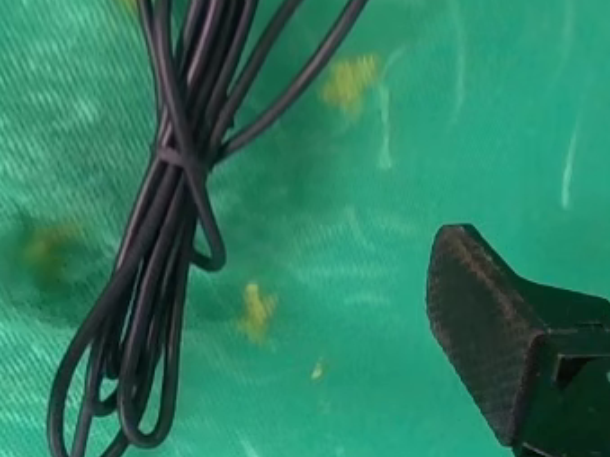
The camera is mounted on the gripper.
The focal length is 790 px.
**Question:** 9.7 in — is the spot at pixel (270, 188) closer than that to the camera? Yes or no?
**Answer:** Yes.

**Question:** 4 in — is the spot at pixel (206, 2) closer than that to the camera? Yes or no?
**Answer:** No.

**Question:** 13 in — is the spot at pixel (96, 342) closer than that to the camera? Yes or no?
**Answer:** Yes.

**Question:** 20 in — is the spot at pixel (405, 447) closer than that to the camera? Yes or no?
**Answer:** Yes.

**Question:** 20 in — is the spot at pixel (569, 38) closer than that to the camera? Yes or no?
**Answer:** Yes.

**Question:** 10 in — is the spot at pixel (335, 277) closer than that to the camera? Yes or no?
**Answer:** Yes.

